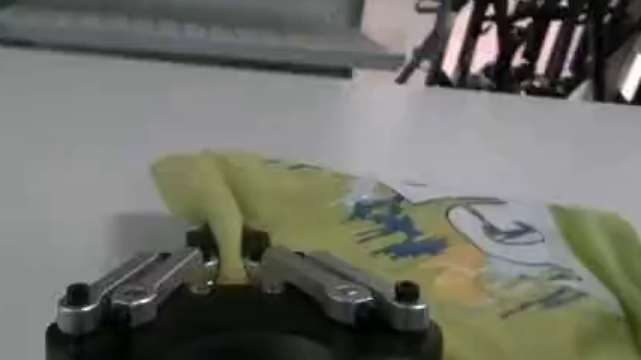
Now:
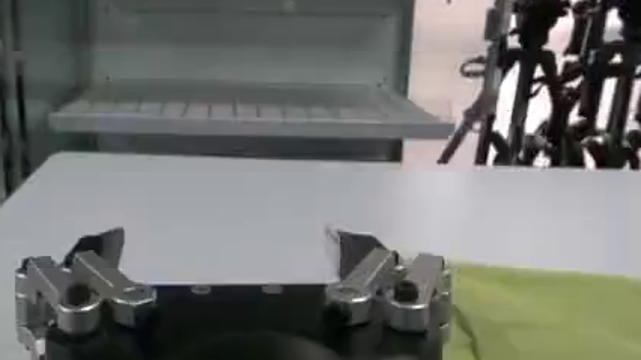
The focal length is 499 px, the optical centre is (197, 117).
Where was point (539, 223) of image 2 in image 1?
[493, 144]
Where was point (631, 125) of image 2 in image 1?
[566, 72]
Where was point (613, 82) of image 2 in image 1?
[557, 27]
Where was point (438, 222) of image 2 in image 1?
[392, 137]
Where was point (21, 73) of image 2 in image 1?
out of view
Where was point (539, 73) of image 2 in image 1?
[490, 12]
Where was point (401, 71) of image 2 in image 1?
[355, 2]
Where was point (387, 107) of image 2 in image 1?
[340, 37]
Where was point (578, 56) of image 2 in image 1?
out of view
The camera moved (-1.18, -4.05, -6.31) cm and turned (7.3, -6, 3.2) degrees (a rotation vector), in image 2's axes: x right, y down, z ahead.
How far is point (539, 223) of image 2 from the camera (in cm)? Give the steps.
Same point in image 1: (493, 144)
Lens distortion: small
With the camera's turn undone = (493, 144) rotated by (-7.3, 6, -3.2) degrees = (576, 193)
Disparity in x = 576 - 539 = 37 px
Pixels from centre = 576 - 197 = 379 px
Depth = (focal length * move right - pixels from centre * move ahead) / disparity = (499 * (-1.18) - 379 * (-6.31)) / 37 = (-588.82 - (-2391.49)) / 37 = 1802.67 / 37 = 48.7 cm
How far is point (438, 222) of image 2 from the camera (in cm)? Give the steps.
Same point in image 1: (392, 137)
Lens distortion: small
With the camera's turn undone = (392, 137) rotated by (-7.3, 6, -3.2) degrees = (461, 191)
Disparity in y = 191 - 222 = -31 px
Pixels from centre = 191 - 117 = 74 px
Depth = (focal length * move down - pixels from centre * move ahead) / disparity = (499 * (-4.05) - 74 * (-6.31)) / (-31) = (-2020.95 - (-466.94)) / (-31) = -1554.01 / (-31) = 50.1 cm
